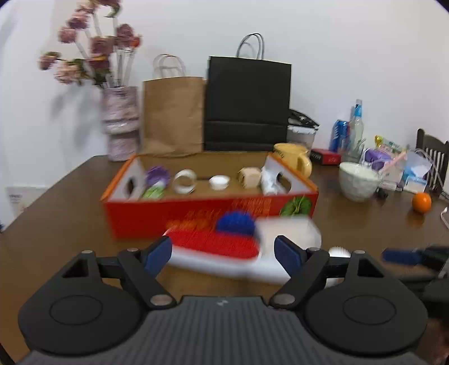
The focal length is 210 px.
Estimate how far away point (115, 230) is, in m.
0.276
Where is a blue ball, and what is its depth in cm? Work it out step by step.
Location: (235, 223)
Edges: (218, 219), (255, 225)
Span in pixels = √((255 − 218)² + (225 − 219)²) = 37 px
Real span ≈ 5.2 cm
Depth = focal length × real span / span in pixels = 210 × 5.2 / 37 = 29.5 cm
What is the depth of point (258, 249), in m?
0.251
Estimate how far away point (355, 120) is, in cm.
68.5
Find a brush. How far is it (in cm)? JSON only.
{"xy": [213, 247], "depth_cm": 25.0}
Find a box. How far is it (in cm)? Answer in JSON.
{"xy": [196, 213], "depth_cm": 28.6}
